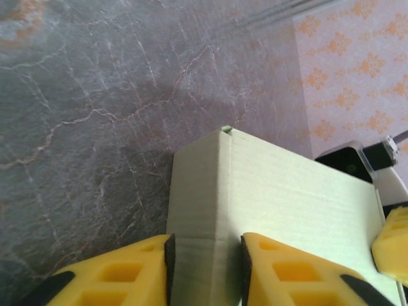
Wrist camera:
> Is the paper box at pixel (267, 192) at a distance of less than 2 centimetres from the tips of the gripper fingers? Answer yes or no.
No
